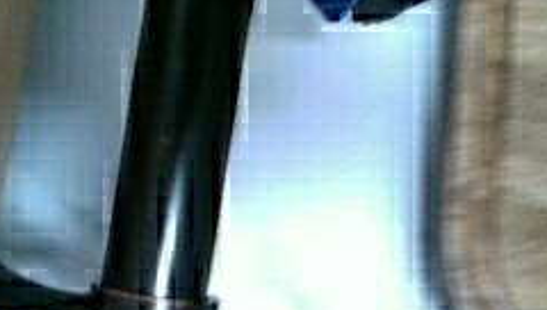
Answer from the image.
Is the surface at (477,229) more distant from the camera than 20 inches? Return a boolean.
false
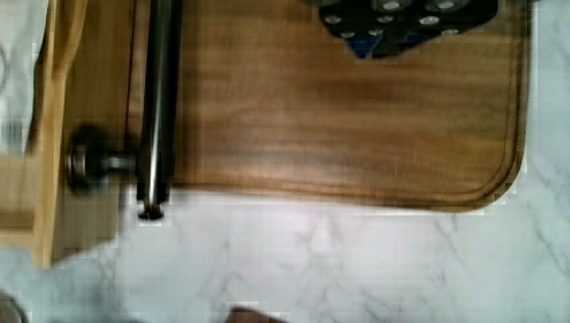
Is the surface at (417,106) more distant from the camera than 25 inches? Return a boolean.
false
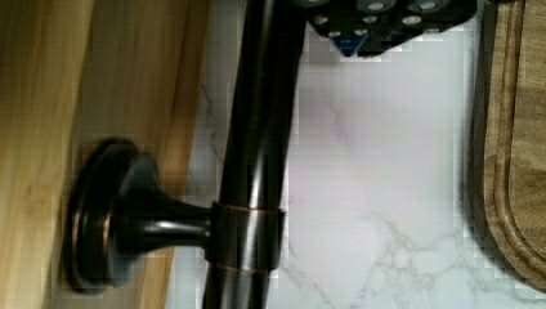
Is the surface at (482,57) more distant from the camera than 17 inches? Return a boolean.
false
